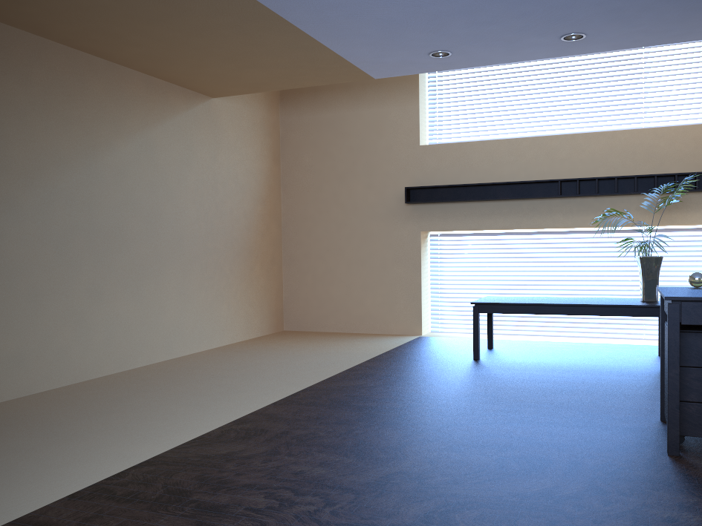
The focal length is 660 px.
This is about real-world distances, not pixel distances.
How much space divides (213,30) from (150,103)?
1.73 metres

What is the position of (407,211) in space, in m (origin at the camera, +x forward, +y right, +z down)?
(8.84, 0.76, -0.70)

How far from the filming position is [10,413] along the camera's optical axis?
16.0 feet

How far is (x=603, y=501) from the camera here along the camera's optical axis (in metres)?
3.01

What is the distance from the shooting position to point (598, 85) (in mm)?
8220

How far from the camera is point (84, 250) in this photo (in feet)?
20.0

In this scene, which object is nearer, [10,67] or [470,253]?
[10,67]

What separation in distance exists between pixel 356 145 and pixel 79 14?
4.52 m

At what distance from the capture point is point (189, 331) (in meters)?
7.54

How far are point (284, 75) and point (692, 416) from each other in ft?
16.7

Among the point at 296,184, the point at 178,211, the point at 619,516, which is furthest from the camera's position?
the point at 296,184

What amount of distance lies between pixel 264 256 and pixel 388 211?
1812 millimetres

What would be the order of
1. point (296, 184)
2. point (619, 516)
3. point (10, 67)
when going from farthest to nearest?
point (296, 184), point (10, 67), point (619, 516)

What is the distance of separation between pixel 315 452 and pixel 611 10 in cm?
407

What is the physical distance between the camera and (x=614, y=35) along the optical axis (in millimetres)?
5808

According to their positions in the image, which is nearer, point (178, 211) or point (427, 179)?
point (178, 211)

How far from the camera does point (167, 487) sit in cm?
329

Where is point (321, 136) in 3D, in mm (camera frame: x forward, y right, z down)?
(9298, -418, -1787)

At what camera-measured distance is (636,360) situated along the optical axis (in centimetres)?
662

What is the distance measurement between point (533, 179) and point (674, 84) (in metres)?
1.97

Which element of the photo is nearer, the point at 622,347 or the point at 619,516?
the point at 619,516

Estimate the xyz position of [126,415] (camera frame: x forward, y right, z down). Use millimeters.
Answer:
(4768, -1624, 1103)

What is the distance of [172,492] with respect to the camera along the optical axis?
3220mm
